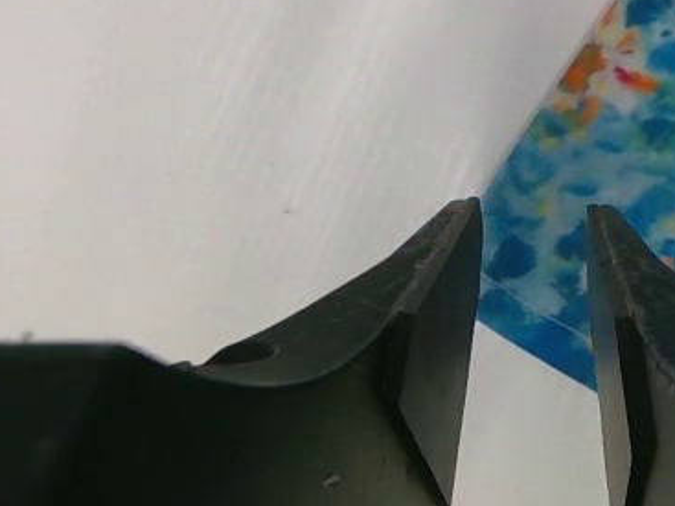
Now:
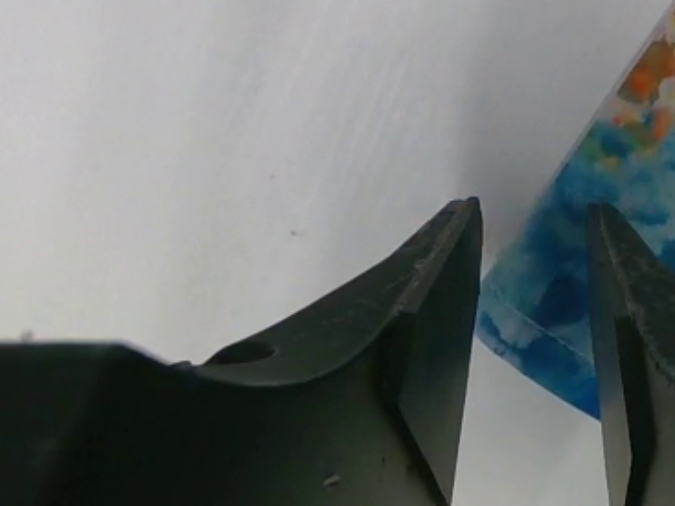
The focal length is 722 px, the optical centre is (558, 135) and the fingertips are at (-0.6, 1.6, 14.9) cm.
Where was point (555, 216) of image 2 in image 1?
[506, 188]
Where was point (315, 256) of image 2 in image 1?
[305, 231]
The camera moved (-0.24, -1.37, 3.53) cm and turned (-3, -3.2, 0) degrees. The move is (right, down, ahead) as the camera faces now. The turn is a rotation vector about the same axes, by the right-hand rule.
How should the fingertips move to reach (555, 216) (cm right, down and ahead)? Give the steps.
Match in image 1: (506, 188)
Lens distortion: small
Corrected for the turn = (506, 188) rotated by (3, 3.2, 0) degrees = (546, 150)
Shift in y = 150 - 216 = -66 px
Pixels from centre = 150 - 135 = 15 px
Depth = (focal length * move down - pixels from centre * move ahead) / shift = (722 * (-1.37) - 15 * 3.53) / (-66) = (-989.14 - 52.95) / (-66) = -1042.09 / (-66) = 15.8 cm
Right of the camera = (x - centre x) * depth / focal length = (555 - 558) * 15.8 / 722 = -0.1 cm
Down from the camera = (y - centre y) * depth / focal length = (216 - 135) * 15.8 / 722 = 1.8 cm
From the fingertips = (right, down, depth) - fingertips = (-0.1, 1.8, 15.8) - (-0.6, 1.6, 14.9) = (0.5, 0.2, 0.9) cm
Between the fingers? yes
